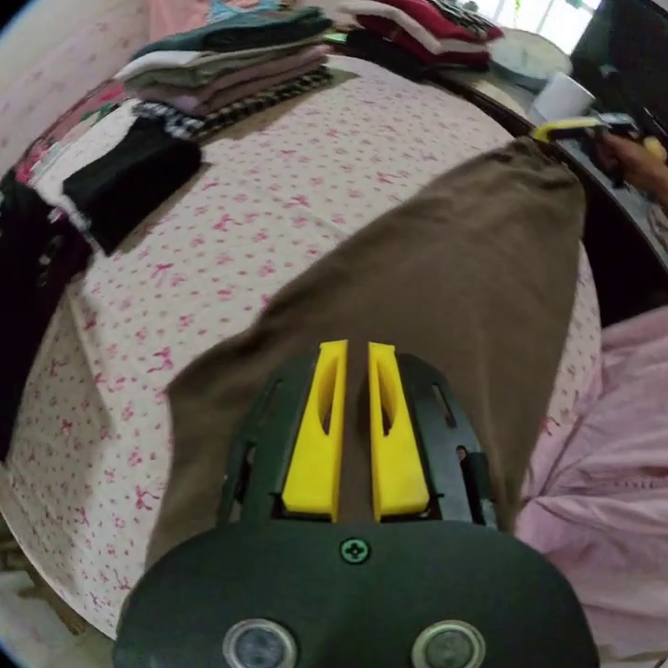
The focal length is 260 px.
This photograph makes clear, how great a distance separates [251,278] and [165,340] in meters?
0.15

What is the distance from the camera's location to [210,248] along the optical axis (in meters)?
0.37

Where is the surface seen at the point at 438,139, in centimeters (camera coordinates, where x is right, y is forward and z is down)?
(22.6, 47.7, -44.8)

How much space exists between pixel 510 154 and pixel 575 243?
0.803ft

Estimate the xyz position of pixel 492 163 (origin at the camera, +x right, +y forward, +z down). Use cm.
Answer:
(31.7, 41.7, -35.9)

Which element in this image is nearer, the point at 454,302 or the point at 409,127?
the point at 454,302

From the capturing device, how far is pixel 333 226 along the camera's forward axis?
38.2cm

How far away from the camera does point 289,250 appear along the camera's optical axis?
36.7 cm

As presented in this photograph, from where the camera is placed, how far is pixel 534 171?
0.41 metres

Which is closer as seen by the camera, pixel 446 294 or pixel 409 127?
pixel 446 294

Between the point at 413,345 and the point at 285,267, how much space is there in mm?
203

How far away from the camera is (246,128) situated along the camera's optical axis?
1.567 ft

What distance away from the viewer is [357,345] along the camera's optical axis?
287mm

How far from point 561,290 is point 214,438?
1.802ft

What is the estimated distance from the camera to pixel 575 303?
349mm

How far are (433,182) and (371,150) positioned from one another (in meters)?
0.15

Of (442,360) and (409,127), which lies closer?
(442,360)

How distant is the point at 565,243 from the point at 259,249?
0.55m

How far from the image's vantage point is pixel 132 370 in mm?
310

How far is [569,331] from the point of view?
0.33 metres

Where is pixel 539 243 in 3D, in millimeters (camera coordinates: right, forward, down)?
(359, 362, -166)
